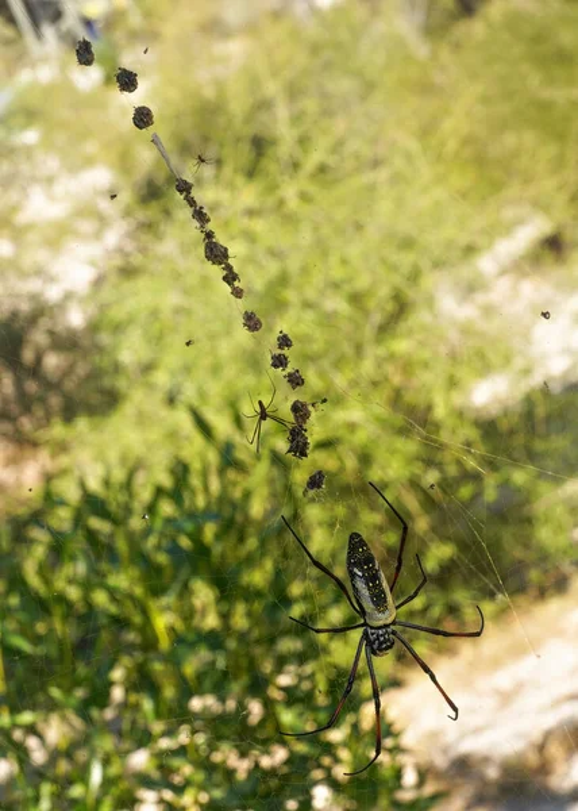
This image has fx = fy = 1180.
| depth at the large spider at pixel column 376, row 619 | 42.4 cm. |
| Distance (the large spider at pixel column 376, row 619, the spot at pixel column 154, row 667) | 11.8 cm. |
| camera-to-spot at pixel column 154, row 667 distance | 49.6 cm. |
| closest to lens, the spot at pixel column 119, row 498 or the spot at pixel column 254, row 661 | The spot at pixel column 254, row 661. |
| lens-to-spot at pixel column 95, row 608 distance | 51.1 cm. |
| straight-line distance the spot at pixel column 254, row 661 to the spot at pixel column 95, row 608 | 8.0 cm. |
